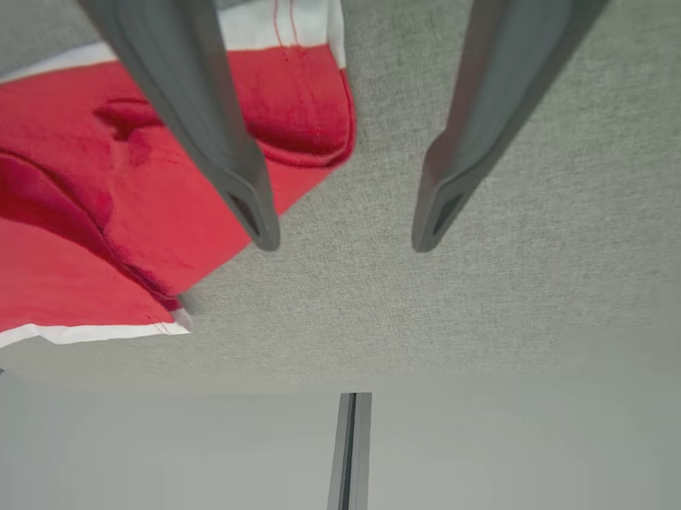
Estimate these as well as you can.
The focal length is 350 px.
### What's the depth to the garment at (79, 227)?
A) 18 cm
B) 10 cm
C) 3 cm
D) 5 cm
A

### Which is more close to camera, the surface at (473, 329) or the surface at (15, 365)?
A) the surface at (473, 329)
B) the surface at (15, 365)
A

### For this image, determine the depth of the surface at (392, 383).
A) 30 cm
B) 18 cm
A

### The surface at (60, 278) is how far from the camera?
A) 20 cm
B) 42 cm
A

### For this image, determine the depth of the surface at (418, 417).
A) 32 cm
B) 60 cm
B

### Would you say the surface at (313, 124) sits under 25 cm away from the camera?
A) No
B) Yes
B

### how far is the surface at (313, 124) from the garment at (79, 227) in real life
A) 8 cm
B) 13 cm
B

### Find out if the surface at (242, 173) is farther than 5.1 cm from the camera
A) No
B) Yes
B

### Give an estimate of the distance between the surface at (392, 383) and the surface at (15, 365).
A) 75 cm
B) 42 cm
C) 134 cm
B

